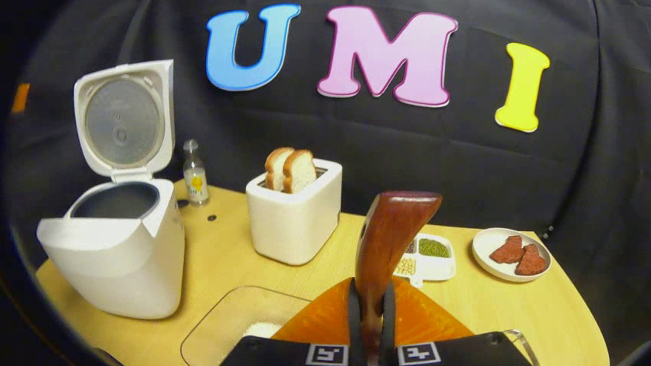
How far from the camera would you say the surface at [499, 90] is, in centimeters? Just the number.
49.0
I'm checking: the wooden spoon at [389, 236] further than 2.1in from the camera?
Yes
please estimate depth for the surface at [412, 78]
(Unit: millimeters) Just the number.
548
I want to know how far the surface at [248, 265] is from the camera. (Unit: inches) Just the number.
17.0
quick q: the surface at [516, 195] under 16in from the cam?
No
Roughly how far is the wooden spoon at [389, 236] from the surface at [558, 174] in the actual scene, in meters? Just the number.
0.822
